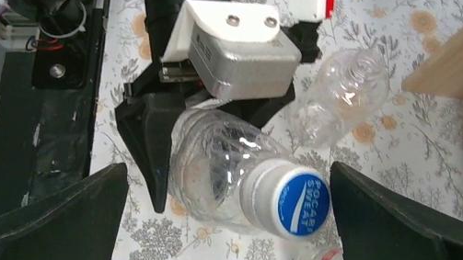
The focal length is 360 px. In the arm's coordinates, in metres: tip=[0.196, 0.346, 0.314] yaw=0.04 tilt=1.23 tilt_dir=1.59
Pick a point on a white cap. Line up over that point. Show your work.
White cap: at (283, 194)
Where the gripper would land: (225, 182)
Offset right in the picture ≈ 0.022 m
Offset up in the picture ≈ -0.011 m
Picture right, in the arm's axes = (cos(yaw), sin(yaw)) = (cos(0.04), sin(0.04)) = (0.999, 0.040)
Picture up, in the arm's axes = (-sin(yaw), cos(yaw)) = (-0.040, 0.999)
Move = offset right × picture right + offset up × picture up = 0.022 × (0.999, 0.040) + (-0.011) × (-0.040, 0.999) = (0.022, -0.010) m
Goal = tip + move = (0.196, 0.346) + (0.022, -0.010) = (0.218, 0.336) m
Length of the move = √(0.022² + (-0.010)²) = 0.024 m
Lined up to begin with (within 0.02 m)? 0.024 ≥ 0.02, so no
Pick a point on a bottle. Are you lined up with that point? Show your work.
Bottle: at (350, 88)
Where the gripper would land: (225, 182)
Offset right in the picture ≈ 0.116 m
Offset up in the picture ≈ 0.111 m
Picture right, in the arm's axes = (cos(yaw), sin(yaw)) = (cos(0.04), sin(0.04)) = (0.999, 0.040)
Picture up, in the arm's axes = (-sin(yaw), cos(yaw)) = (-0.040, 0.999)
Move = offset right × picture right + offset up × picture up = 0.116 × (0.999, 0.040) + 0.111 × (-0.040, 0.999) = (0.111, 0.116) m
Goal = tip + move = (0.196, 0.346) + (0.111, 0.116) = (0.307, 0.462) m
Length of the move = √(0.111² + 0.116²) = 0.161 m
Lined up (within 0.02 m)? 0.161 ≥ 0.02, so no
